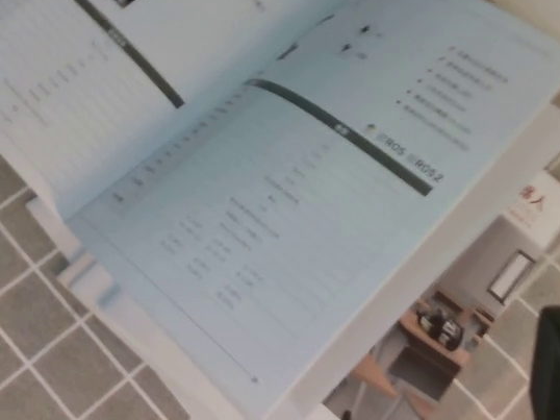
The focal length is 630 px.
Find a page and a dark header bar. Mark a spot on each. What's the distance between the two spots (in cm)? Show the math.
Page: at (315, 180), depth ≈ 41.1 cm
Dark header bar: at (293, 97), depth ≈ 44.3 cm
Difference in the image plane ≈ 6.1 cm
Depth difference = 44.3 - 41.1 = 3.2 cm
Straight-line distance = sqrt(difference in the image plane^2 + depth difference^2) = sqrt(6.1^2 + 3.2^2) = 6.9 cm
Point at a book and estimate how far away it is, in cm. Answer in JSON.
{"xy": [274, 143], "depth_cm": 42.5}
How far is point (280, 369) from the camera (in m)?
0.365
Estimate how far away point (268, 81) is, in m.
0.460
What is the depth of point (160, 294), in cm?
38.5
